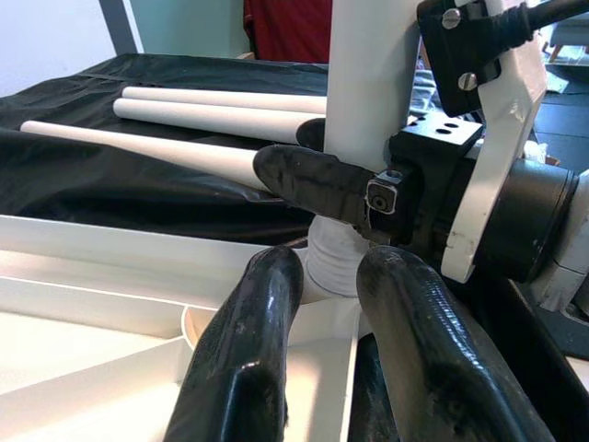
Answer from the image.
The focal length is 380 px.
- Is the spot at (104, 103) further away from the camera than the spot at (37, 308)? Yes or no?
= yes
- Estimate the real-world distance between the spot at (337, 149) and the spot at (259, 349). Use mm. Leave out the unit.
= 119
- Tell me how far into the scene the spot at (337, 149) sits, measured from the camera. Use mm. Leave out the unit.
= 166
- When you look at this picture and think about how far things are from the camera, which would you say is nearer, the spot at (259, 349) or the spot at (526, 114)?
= spot at (259, 349)
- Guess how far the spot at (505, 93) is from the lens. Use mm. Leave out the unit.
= 117
